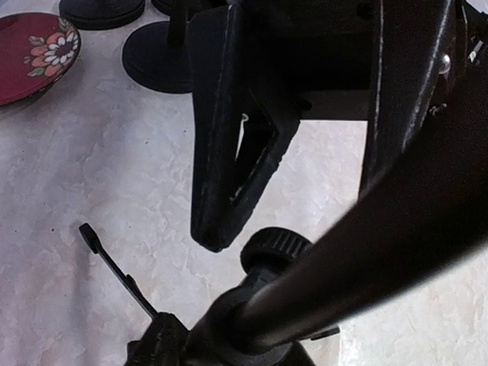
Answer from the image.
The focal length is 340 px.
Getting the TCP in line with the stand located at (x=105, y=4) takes 5 in to the left and 4 in up.
